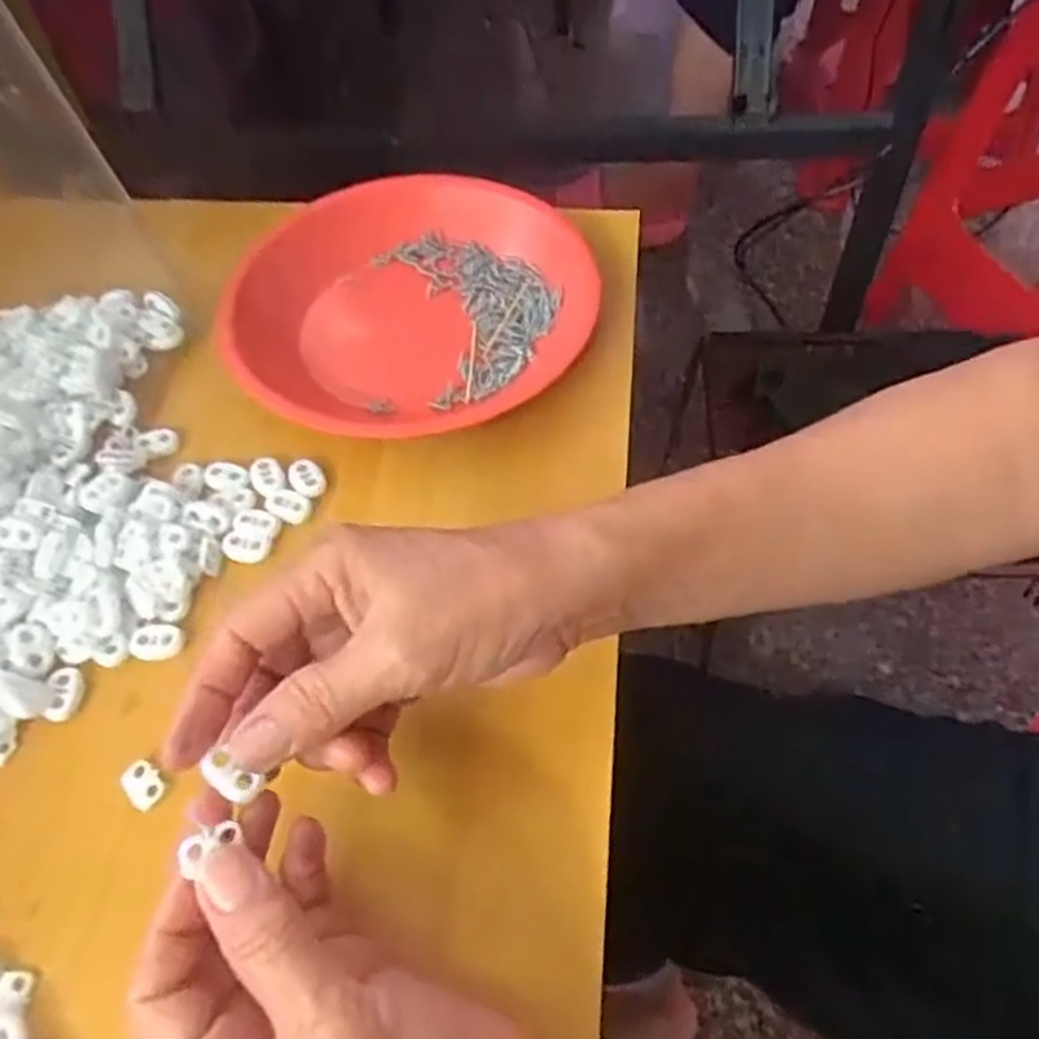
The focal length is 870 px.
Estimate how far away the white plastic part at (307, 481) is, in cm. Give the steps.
Edge pixels: (287, 478), (326, 478)
Real size ≈ 1.9 cm
Apparent size = 326 - 287 = 39 px
Depth = focal length × real size / apparent size = 870 × 1.9 / 39 = 42.4 cm
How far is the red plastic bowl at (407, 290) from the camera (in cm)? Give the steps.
Edge pixels: (217, 310), (600, 310)
Real size ≈ 21.0 cm
Apparent size = 600 - 217 = 383 px
Depth = focal length × real size / apparent size = 870 × 21.0 / 383 = 47.7 cm
